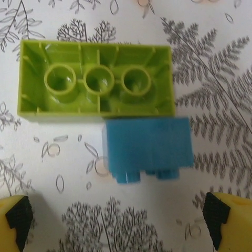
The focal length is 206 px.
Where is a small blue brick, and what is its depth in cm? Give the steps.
Pixel: (148, 148)
Endpoints: (106, 152), (191, 145)
Size in the image = √((191 - 106)² + (152 - 145)²) = 85 px
Real size ≈ 3.2 cm
Distance from the camera = focal length × real size / size in the image = 206 × 3.2 / 85 = 7.8 cm
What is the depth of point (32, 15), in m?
0.108
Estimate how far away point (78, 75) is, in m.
0.103
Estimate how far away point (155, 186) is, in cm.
10.4
